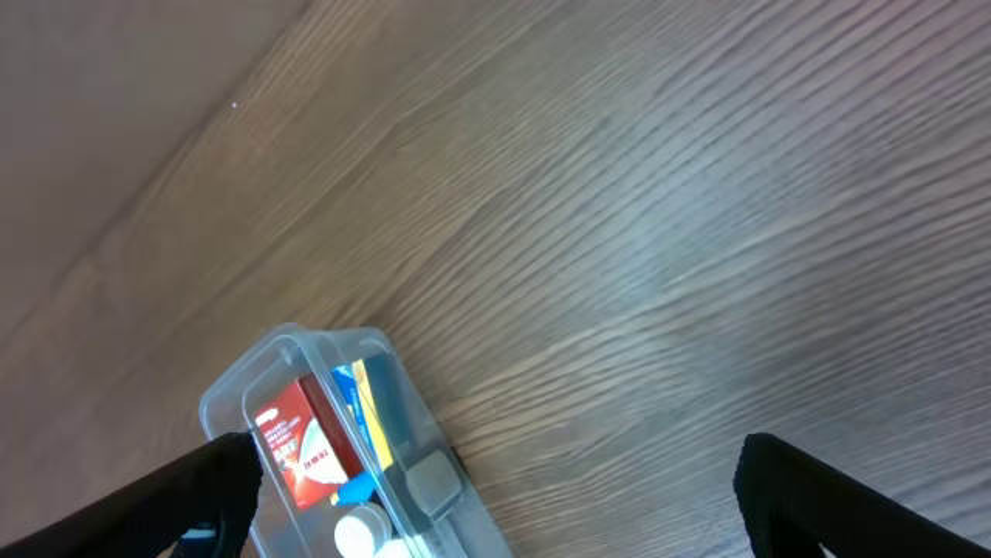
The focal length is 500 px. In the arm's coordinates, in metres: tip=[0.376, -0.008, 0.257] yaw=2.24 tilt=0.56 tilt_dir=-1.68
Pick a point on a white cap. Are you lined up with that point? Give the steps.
White cap: at (363, 532)
Spot straight below the gripper: (653, 312)
Gap right in the image: about -0.154 m
Gap up in the image: about -0.132 m
Image right, in the arm's axes = (cos(yaw), sin(yaw)) = (cos(2.24), sin(2.24)) = (-0.620, 0.784)
Image up, in the arm's axes = (-sin(yaw), cos(yaw)) = (-0.784, -0.620)
Move = gap right * image right + gap up * image up = -0.154 * (-0.620, 0.784) + (-0.132) * (-0.784, -0.620) = (0.199, -0.039) m
Target = tip + move = (0.376, -0.008) + (0.199, -0.039) = (0.575, -0.047) m
Length of the move = sqrt(0.199^2 + (-0.039)^2) = 0.203 m
Lined up (within 0.02 m)? 0.203 >= 0.02, so no
